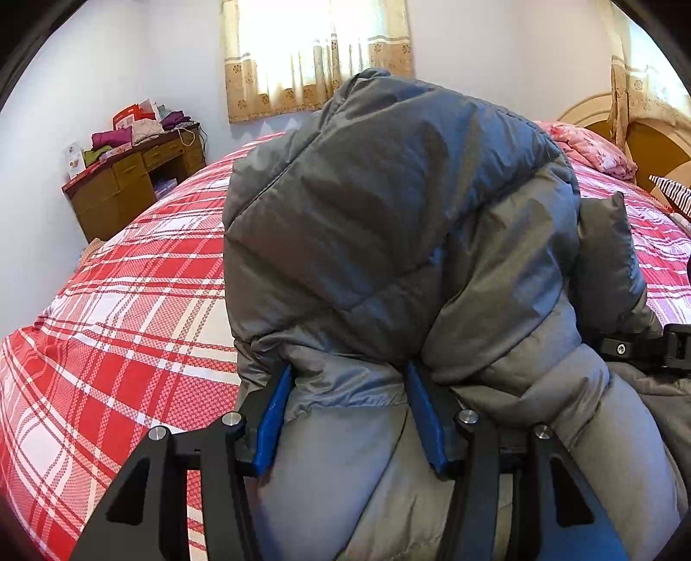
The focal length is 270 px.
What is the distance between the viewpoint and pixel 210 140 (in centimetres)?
167.5

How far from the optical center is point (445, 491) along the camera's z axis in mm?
67

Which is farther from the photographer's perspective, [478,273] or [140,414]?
[140,414]

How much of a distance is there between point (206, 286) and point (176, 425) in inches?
4.76

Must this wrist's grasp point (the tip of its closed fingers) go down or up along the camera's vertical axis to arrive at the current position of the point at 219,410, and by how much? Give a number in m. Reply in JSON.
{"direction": "down", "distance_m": 0.029}

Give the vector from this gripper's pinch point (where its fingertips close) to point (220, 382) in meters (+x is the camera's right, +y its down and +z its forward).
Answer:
(-0.075, 0.017, 0.006)

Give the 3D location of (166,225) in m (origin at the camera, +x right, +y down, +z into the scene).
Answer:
(-0.262, -0.098, 0.306)

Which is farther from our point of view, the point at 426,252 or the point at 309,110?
the point at 309,110

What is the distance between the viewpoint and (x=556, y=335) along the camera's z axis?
0.234ft

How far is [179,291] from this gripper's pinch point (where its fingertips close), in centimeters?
16.6

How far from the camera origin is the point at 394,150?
0.076 metres

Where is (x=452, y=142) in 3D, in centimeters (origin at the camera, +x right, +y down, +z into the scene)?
(3.6, -5.3, 7.7)

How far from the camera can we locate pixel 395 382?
103 mm

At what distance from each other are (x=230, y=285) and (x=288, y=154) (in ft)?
0.188

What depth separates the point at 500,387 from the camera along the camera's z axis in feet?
0.256

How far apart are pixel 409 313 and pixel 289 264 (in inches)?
1.81

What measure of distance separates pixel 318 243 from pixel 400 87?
0.069m

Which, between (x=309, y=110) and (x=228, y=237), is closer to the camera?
(x=228, y=237)

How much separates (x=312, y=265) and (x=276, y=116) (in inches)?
81.83

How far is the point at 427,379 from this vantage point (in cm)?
9.3

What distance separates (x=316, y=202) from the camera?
83mm

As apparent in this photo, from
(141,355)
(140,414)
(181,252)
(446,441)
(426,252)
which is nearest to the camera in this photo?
(446,441)

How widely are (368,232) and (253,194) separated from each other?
0.047m

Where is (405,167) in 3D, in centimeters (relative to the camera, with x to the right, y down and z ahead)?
(1.8, -4.1, 7.8)

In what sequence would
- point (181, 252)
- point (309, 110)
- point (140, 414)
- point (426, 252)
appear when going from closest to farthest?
point (426, 252) < point (140, 414) < point (181, 252) < point (309, 110)

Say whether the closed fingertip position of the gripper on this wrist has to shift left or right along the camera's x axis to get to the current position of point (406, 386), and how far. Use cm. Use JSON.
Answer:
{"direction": "right", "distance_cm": 2.3}

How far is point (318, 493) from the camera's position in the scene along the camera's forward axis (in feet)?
0.225
